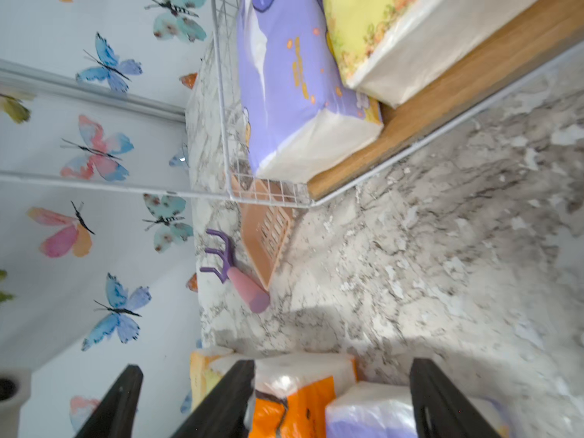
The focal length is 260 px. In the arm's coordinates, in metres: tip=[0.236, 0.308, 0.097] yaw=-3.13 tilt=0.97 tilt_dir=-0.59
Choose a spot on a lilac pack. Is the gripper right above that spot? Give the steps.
Lilac pack: at (312, 121)
Where the gripper would land: (447, 325)
Offset right in the image ≈ -0.038 m
Offset up in the image ≈ 0.106 m
Image right, in the arm's axes = (cos(yaw), sin(yaw)) = (cos(-3.13), sin(-3.13)) = (-1.000, -0.012)
Image up, in the arm's axes = (-sin(yaw), cos(yaw)) = (0.012, -1.000)
Move = offset right * image right + offset up * image up = -0.038 * (-1.000, -0.012) + 0.106 * (0.012, -1.000) = (0.039, -0.106) m
Goal = tip + move = (0.236, 0.308) + (0.039, -0.106) = (0.275, 0.202) m
Length of the move = sqrt(0.039^2 + (-0.106)^2) = 0.113 m
Lined up (within 0.02 m)? 0.113 >= 0.02, so no
